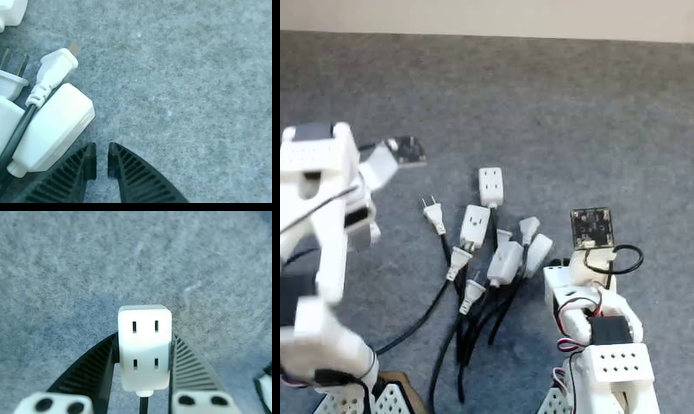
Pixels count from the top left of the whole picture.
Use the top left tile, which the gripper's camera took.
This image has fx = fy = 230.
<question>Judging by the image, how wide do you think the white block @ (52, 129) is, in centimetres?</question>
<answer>I'd estimate 2.4 cm.</answer>
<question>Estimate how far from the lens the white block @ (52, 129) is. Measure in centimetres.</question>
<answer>Maybe 11.6 cm.</answer>
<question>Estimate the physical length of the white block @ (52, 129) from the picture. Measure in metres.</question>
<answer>It's 0.047 m long.</answer>
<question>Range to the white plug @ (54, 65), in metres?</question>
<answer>Roughly 0.132 m.</answer>
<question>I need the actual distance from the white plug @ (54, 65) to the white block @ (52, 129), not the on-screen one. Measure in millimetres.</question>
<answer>I'd say 39 mm.</answer>
